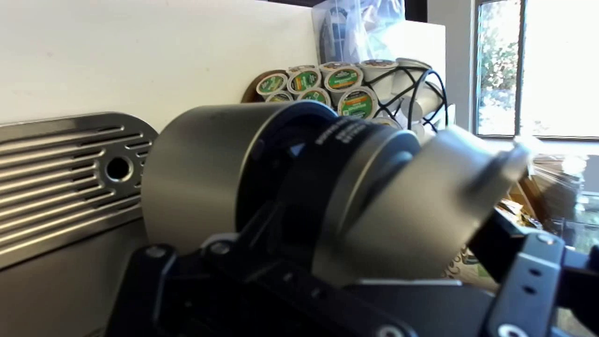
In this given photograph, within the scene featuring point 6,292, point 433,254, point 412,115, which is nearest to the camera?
point 433,254

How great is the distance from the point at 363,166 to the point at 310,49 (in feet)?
1.751

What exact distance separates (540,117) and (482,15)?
106.1cm

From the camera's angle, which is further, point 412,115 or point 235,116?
point 412,115

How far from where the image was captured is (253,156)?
0.171 metres

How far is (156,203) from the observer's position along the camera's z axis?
19.9 cm

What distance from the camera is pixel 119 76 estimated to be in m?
0.374

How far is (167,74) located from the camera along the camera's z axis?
1.368 ft

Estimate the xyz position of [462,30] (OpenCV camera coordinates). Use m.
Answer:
(1.422, -1.234, 3.040)

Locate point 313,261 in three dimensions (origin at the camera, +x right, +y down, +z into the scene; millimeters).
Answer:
(5, 39, 147)

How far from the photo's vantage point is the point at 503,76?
3150 mm

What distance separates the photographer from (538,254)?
10.7 cm

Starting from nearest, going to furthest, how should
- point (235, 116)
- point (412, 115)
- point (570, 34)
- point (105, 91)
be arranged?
point (235, 116) → point (105, 91) → point (412, 115) → point (570, 34)

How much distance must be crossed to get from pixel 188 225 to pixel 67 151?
21.9 centimetres

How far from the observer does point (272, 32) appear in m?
0.549

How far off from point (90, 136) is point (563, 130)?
3.705 metres

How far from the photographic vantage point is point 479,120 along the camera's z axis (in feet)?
11.224

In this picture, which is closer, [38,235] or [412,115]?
[38,235]

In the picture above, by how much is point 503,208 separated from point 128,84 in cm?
69.7

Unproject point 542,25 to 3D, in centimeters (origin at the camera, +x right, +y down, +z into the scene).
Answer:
(196.4, -117.8, 280.9)

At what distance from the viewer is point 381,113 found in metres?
0.403

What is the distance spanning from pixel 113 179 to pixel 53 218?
0.203 ft

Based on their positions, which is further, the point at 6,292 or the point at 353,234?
the point at 6,292
